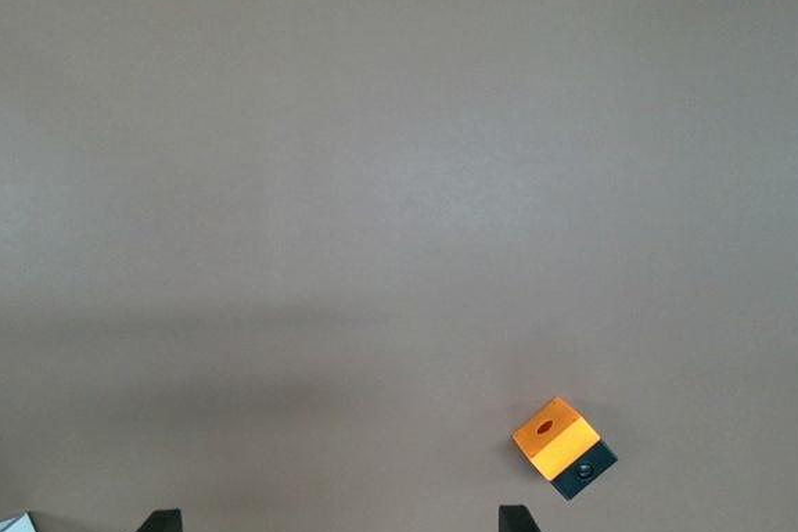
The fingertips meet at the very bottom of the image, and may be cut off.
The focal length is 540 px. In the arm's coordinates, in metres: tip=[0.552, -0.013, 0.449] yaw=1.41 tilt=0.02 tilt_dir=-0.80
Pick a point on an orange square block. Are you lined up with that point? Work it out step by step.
Orange square block: pixel (561, 444)
Going straight down, the gripper lands at: (368, 321)
Gap right in the image ≈ 0.199 m
Gap up in the image ≈ -0.121 m
Image right, in the arm's axes = (cos(yaw), sin(yaw)) = (cos(1.41), sin(1.41)) = (0.160, 0.987)
Image up, in the arm's axes = (-sin(yaw), cos(yaw)) = (-0.987, 0.160)
Move = gap right × image right + gap up × image up = 0.199 × (0.160, 0.987) + (-0.121) × (-0.987, 0.160) = (0.151, 0.177) m
Goal = tip + move = (0.552, -0.013) + (0.151, 0.177) = (0.703, 0.164) m
Distance to move = √(0.151² + 0.177²) = 0.233 m
Lined up (within 0.02 m)? 0.233 ≥ 0.02, so no
